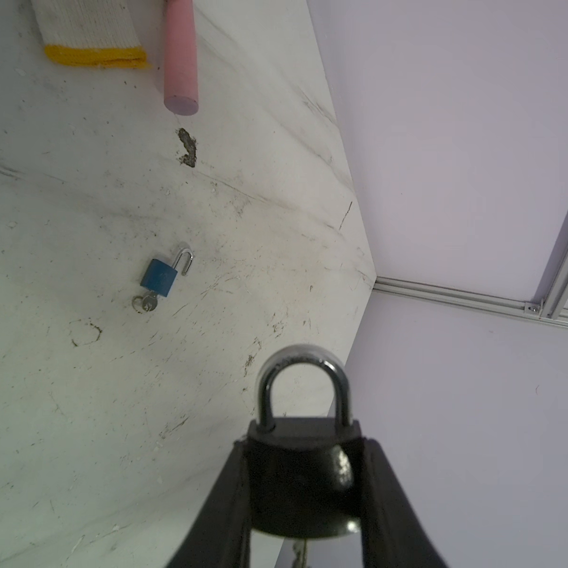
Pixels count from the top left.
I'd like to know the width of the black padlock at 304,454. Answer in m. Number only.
0.032

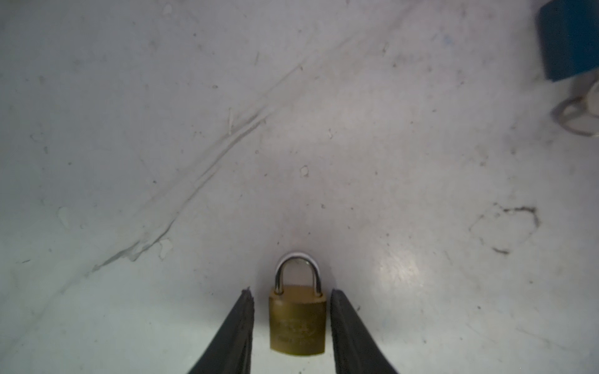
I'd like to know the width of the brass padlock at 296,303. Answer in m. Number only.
0.025

